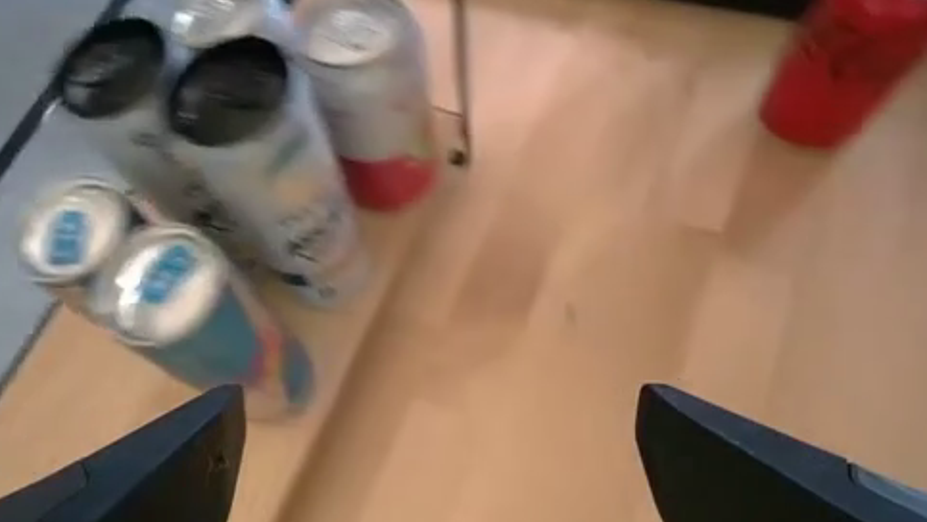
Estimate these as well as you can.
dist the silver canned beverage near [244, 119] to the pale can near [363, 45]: 0.083 metres
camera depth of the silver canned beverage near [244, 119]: 0.236 metres
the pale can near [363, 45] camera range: 0.286 metres
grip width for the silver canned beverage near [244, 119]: 0.052 metres
